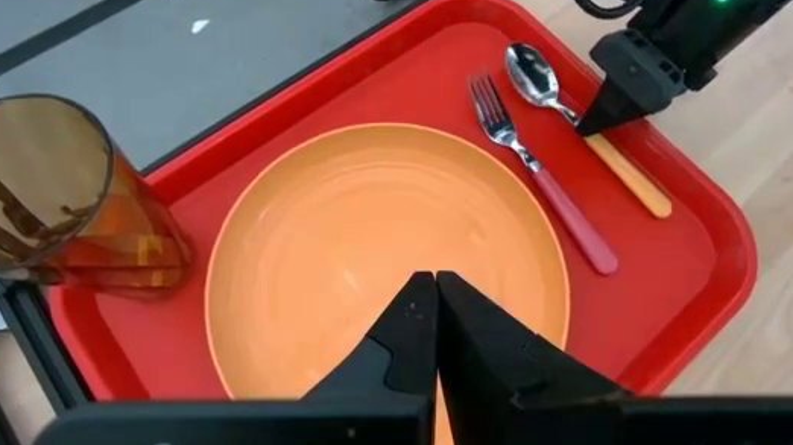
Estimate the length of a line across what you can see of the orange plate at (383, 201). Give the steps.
Actual size: about 24.5 cm
Edges: (207, 285), (545, 218)
Apparent size = sqrt((545 - 207)^2 + (285 - 218)^2) = 345 px
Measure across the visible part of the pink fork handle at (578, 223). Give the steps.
Actual size: about 9.7 cm
Edges: (539, 170), (613, 272)
Apparent size = sqrt((613 - 539)^2 + (272 - 170)^2) = 126 px
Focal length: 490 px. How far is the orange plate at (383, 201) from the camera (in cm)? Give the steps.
Depth = focal length * actual size / apparent size = 490 * 24.5 / 345 = 34.8 cm
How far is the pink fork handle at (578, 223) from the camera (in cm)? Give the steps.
Depth = focal length * actual size / apparent size = 490 * 9.7 / 126 = 37.7 cm
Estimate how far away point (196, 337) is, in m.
0.355
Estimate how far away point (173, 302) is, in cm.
36.4
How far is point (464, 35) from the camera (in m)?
0.456
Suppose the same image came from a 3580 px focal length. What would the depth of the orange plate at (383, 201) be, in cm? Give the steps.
Depth = focal length * actual size / apparent size = 3580 * 24.5 / 345 = 254.2 cm
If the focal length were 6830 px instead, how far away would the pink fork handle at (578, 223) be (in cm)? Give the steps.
Depth = focal length * actual size / apparent size = 6830 * 9.7 / 126 = 525.8 cm
